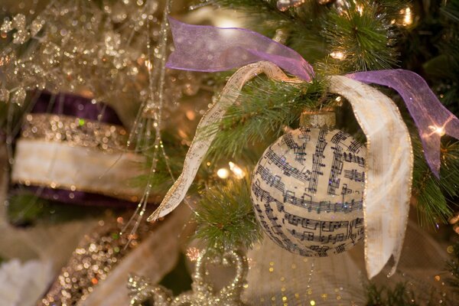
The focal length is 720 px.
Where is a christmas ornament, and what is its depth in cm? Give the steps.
Location: (311, 190)
Endpoints: (308, 255), (314, 115)
Span in the image = sqrt((314 - 308)^2 + (255 - 115)^2) = 140 px
Actual span ≈ 8.8 cm
Distance from the camera = focal length * actual span / span in the image = 720 * 8.8 / 140 = 45.3 cm
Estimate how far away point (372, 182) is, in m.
0.427
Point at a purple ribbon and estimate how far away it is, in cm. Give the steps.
Location: (229, 50)
Endpoints: (174, 43), (311, 67)
Span in the image = sqrt((311 - 174)^2 + (67 - 43)^2) = 139 px
Actual span ≈ 9.1 cm
Distance from the camera = focal length * actual span / span in the image = 720 * 9.1 / 139 = 47.1 cm
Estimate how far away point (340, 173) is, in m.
0.448
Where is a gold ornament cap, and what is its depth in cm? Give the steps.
Location: (318, 119)
Endpoints: (300, 119), (336, 120)
Span in the image = sqrt((336 - 300)^2 + (120 - 119)^2) = 36 px
Actual span ≈ 2.4 cm
Distance from the camera = focal length * actual span / span in the image = 720 * 2.4 / 36 = 48.0 cm
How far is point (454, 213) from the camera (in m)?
0.552
